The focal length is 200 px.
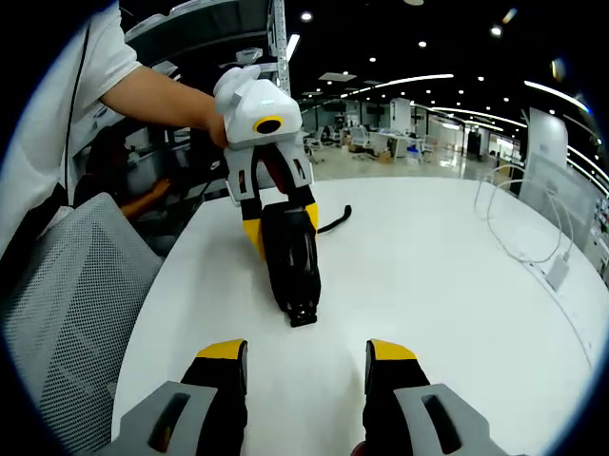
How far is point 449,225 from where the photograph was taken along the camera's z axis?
296 millimetres

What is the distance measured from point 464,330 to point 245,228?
0.249 metres

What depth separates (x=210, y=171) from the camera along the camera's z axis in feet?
2.969

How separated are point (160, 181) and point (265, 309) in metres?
1.152

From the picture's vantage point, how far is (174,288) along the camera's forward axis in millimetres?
211

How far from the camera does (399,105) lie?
4.125 meters

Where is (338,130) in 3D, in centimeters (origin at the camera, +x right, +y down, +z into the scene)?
(81.7, -297.3, 473.2)

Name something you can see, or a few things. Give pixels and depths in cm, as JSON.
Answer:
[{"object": "tape measure", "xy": [290, 261], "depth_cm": 16.0}]

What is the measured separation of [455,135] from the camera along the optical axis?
12.273ft

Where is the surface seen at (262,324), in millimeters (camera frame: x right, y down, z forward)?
(-41, 75, 170)

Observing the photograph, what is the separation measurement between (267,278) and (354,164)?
12.682 feet

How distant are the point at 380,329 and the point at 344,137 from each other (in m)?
5.259

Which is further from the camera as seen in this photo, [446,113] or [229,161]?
[446,113]

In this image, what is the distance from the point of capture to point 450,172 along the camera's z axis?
128.73 inches

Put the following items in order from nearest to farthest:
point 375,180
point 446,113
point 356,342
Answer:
point 356,342
point 375,180
point 446,113

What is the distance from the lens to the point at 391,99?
164.12 inches

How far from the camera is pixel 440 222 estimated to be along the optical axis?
1.002 ft

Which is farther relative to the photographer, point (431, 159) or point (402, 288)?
point (431, 159)
